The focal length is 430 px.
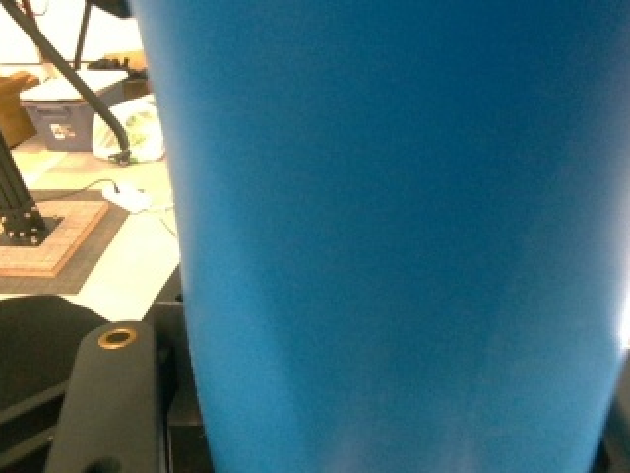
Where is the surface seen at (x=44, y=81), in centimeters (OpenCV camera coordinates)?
(-198.8, -113.5, 305.7)

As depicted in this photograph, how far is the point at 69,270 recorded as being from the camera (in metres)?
1.74

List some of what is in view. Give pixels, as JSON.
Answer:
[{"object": "bottle", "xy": [414, 235]}]

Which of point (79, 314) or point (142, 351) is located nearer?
point (142, 351)

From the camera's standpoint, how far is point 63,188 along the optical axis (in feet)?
7.89

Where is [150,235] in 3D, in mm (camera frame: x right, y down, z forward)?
(-758, -4, 1948)

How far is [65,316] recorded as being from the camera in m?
0.40

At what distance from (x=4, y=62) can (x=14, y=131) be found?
0.79m

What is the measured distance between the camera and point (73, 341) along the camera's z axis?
38.7 cm

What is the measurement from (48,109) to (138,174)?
0.89m

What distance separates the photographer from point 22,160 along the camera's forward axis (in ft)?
9.12

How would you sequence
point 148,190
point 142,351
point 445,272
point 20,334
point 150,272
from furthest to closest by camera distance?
1. point 148,190
2. point 150,272
3. point 20,334
4. point 142,351
5. point 445,272

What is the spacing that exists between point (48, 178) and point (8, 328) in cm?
256.9

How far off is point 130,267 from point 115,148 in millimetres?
1481

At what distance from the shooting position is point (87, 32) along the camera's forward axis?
11.345 ft

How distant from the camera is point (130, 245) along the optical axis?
6.174 ft

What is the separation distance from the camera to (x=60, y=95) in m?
2.78
